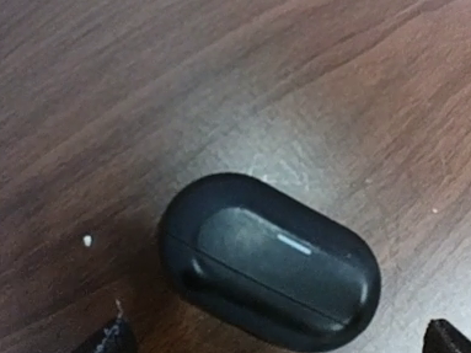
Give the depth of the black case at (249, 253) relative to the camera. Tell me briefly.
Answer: Looking through the camera, the black case at (249, 253) is about 10.3 centimetres away.
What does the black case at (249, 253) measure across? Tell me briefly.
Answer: The physical width of the black case at (249, 253) comes out to 3.8 centimetres.
